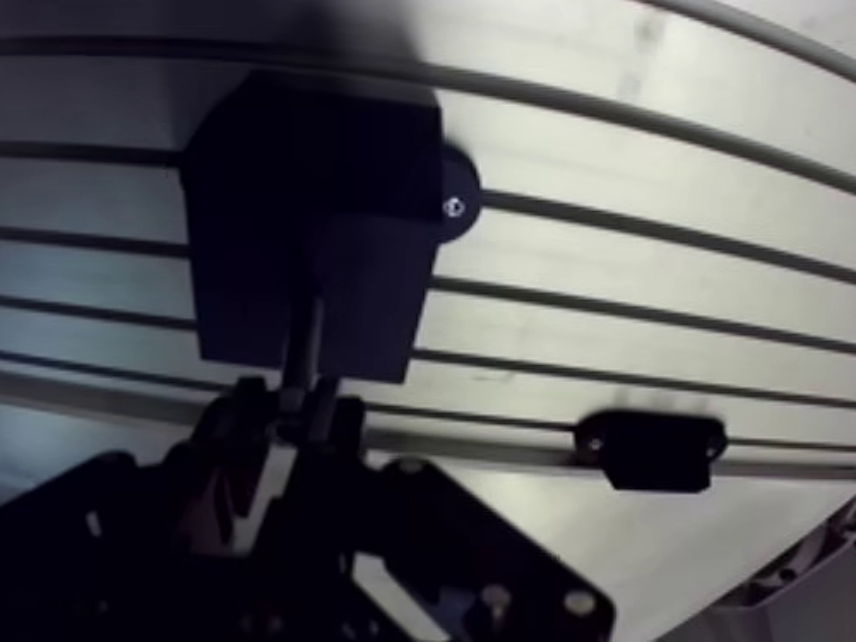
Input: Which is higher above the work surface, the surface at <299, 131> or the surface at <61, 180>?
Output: The surface at <299, 131>
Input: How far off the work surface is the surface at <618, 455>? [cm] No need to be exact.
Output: 2 centimeters
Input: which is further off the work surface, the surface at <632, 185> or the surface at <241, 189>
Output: The surface at <241, 189>
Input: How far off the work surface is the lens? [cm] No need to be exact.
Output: 21 centimeters
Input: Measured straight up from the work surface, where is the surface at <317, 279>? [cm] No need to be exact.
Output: 7 centimeters
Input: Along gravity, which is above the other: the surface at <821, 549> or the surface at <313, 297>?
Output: The surface at <313, 297>
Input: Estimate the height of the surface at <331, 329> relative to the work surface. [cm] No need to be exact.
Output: 7 centimeters
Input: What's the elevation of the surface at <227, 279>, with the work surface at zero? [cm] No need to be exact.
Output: 7 centimeters
